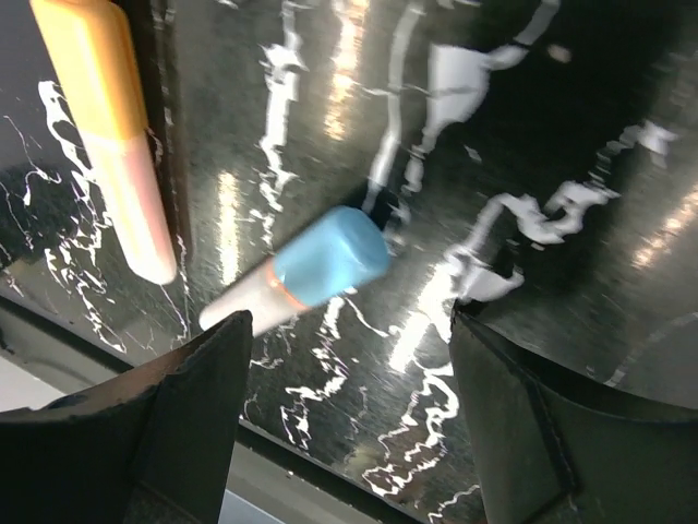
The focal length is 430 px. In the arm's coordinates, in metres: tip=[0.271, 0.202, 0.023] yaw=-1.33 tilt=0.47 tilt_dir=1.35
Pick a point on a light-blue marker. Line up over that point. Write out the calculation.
Light-blue marker: pixel (307, 268)
Going straight down, the gripper lands at: (366, 293)
Error right in the picture ≈ -0.013 m
Error up in the picture ≈ 0.023 m
Picture right, in the arm's axes = (cos(yaw), sin(yaw)) = (cos(-1.33), sin(-1.33)) = (0.238, -0.971)
Picture up, in the arm's axes = (-sin(yaw), cos(yaw)) = (0.971, 0.238)
Move = error right × picture right + error up × picture up = -0.013 × (0.238, -0.971) + 0.023 × (0.971, 0.238) = (0.019, 0.018) m
Target = tip + move = (0.271, 0.202) + (0.019, 0.018) = (0.290, 0.220) m
Distance to move = √(0.019² + 0.018²) = 0.026 m
Lined up before moving (within 0.02 m)? 0.026 ≥ 0.02, so no
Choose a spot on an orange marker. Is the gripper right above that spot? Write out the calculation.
Orange marker: pixel (110, 131)
Going straight down, the gripper lands at: (366, 293)
Error right in the picture ≈ -0.083 m
Error up in the picture ≈ 0.057 m
Picture right, in the arm's axes = (cos(yaw), sin(yaw)) = (cos(-1.33), sin(-1.33)) = (0.238, -0.971)
Picture up, in the arm's axes = (-sin(yaw), cos(yaw)) = (0.971, 0.238)
Move = error right × picture right + error up × picture up = -0.083 × (0.238, -0.971) + 0.057 × (0.971, 0.238) = (0.036, 0.094) m
Target = tip + move = (0.271, 0.202) + (0.036, 0.094) = (0.307, 0.296) m
Distance to move = √(0.036² + 0.094²) = 0.101 m
Lined up (within 0.02 m)? 0.101 ≥ 0.02, so no
